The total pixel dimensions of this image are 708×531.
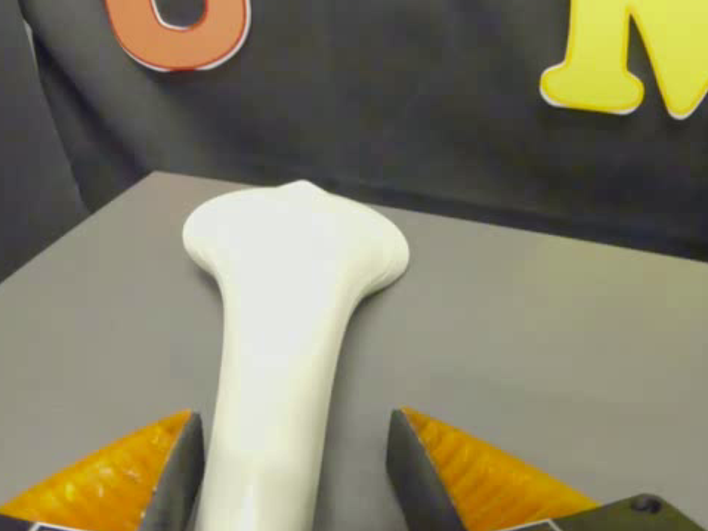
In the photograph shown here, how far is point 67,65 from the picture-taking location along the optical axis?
59.4 cm

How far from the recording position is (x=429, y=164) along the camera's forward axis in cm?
57.5

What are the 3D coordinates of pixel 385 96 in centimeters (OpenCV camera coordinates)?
(4.0, -22.6, 52.9)

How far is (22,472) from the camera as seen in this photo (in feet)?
0.431

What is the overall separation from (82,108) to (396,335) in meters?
0.739

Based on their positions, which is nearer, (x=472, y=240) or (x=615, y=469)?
(x=615, y=469)

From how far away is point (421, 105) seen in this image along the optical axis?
1.713 ft

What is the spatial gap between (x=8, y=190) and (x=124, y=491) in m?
0.812

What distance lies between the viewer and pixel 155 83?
24.09 inches

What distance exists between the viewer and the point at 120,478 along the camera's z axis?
0.096m

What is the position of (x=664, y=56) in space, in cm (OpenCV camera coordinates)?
(33.8, -23.9, 37.2)

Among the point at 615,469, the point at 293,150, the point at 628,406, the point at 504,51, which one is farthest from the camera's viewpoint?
the point at 293,150

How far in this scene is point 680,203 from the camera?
47.5 centimetres

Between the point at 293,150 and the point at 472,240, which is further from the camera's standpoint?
the point at 293,150

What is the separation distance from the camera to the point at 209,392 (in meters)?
0.180

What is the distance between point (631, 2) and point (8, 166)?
3.084 ft

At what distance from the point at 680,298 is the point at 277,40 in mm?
526

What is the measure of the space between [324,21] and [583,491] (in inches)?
21.66

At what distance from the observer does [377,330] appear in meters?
0.215

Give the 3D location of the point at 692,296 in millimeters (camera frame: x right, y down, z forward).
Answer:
(194, 24, 219)

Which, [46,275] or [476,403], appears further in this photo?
[46,275]

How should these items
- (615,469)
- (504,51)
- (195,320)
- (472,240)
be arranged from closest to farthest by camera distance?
(615,469)
(195,320)
(472,240)
(504,51)

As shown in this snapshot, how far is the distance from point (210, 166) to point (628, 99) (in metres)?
0.582
